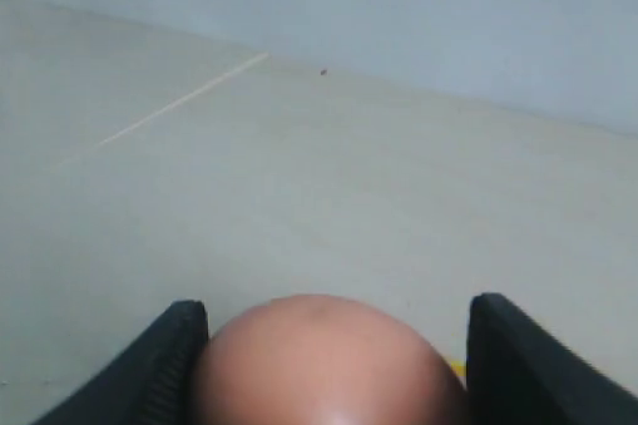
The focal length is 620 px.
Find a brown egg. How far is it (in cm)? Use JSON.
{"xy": [324, 399], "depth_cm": 8.6}
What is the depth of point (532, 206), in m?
0.410
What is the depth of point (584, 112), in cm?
47.8
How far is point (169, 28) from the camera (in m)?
0.924
